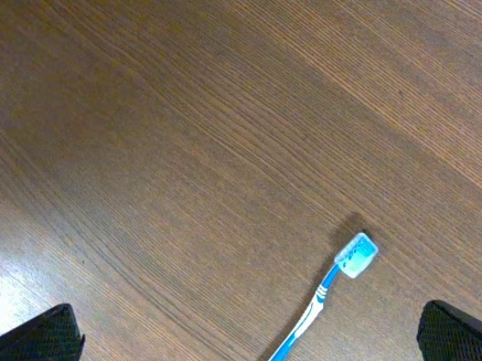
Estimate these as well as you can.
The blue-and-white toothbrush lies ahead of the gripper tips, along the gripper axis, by 19 centimeters.
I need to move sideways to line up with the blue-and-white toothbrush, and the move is 9 centimeters to the right.
